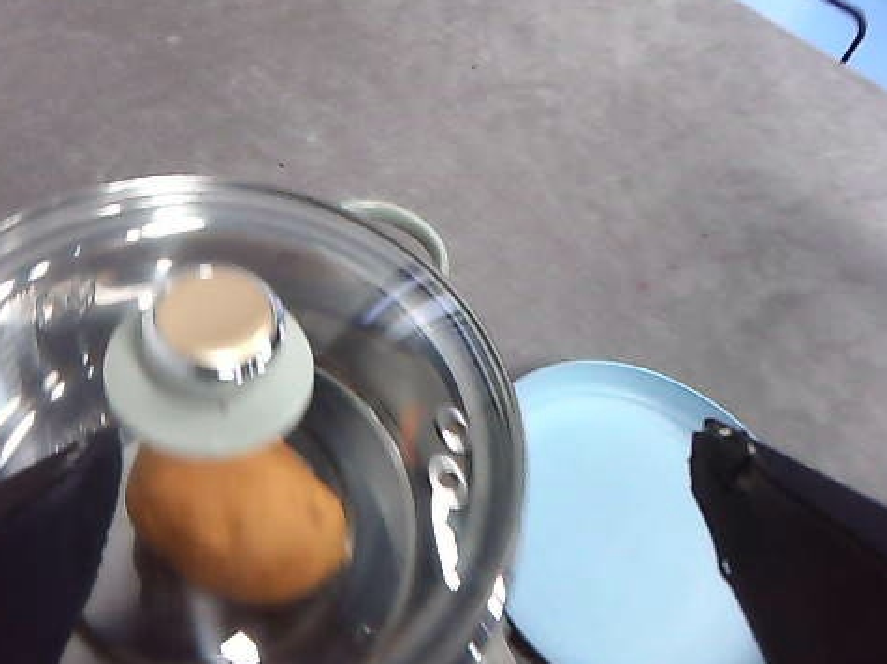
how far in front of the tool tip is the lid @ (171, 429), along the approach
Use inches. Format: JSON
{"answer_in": 5.1}
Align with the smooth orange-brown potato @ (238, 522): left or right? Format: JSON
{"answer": "left"}
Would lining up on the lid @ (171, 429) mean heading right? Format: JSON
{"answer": false}
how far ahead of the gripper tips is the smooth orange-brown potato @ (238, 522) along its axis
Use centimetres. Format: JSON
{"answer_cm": 16.0}
